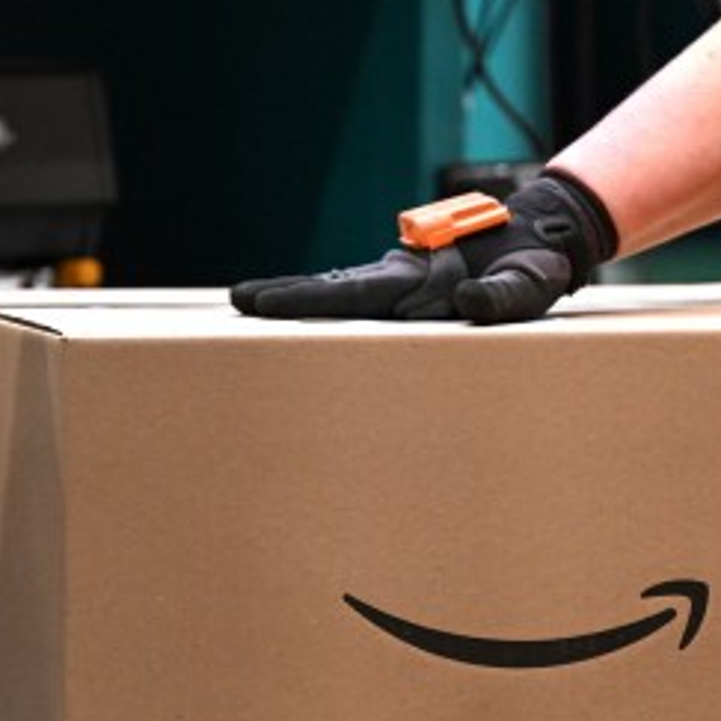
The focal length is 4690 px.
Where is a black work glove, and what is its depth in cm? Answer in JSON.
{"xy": [461, 268], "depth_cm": 262.0}
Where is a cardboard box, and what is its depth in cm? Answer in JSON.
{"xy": [428, 606], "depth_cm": 252.0}
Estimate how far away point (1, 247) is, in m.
3.289
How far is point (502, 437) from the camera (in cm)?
251.7
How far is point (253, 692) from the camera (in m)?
2.517
